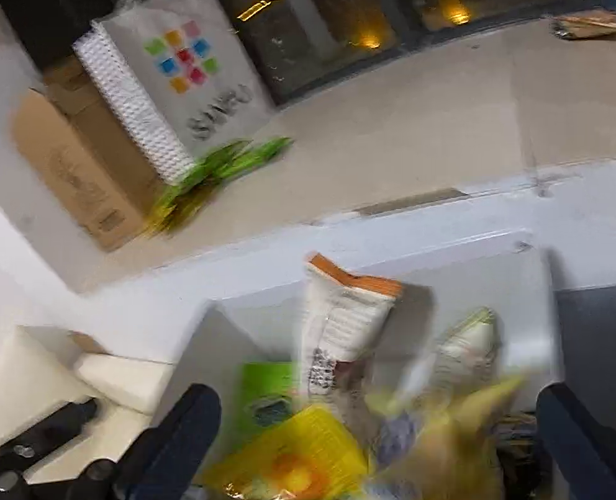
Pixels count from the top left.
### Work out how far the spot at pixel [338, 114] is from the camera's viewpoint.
55.6 cm or so.

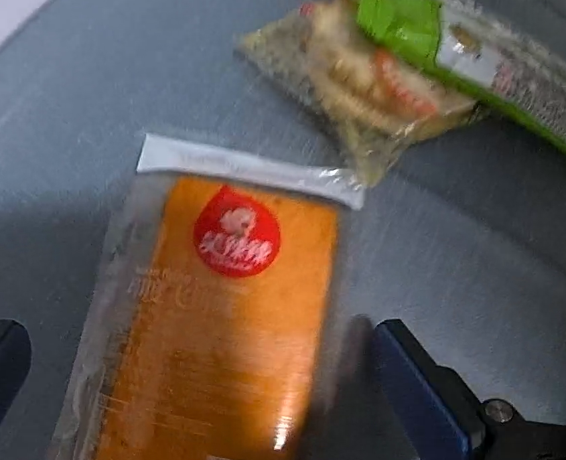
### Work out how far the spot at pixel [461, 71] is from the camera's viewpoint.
13.6 cm or so.

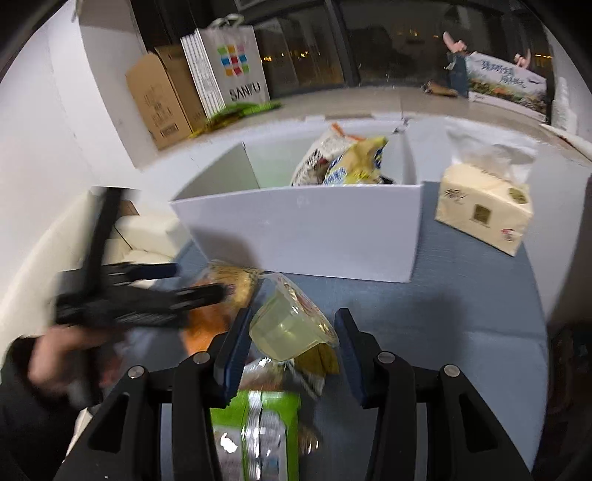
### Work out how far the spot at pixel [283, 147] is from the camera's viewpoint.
36.1 cm or so.

